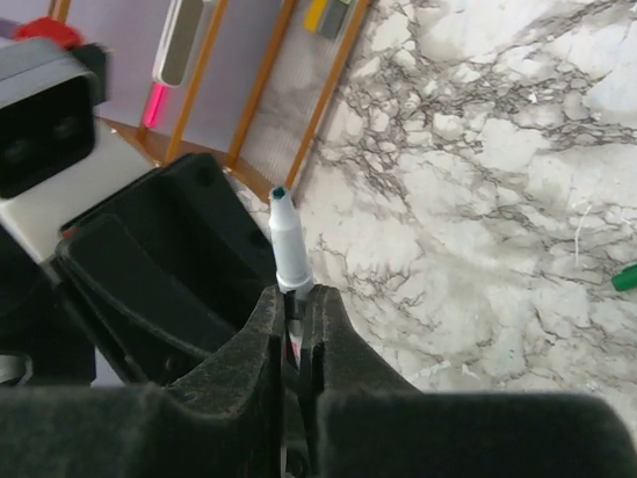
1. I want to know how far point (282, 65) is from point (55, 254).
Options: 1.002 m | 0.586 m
0.586 m
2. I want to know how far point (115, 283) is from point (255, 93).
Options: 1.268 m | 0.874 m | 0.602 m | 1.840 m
0.602 m
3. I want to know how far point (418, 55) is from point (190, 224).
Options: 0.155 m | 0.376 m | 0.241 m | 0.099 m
0.376 m
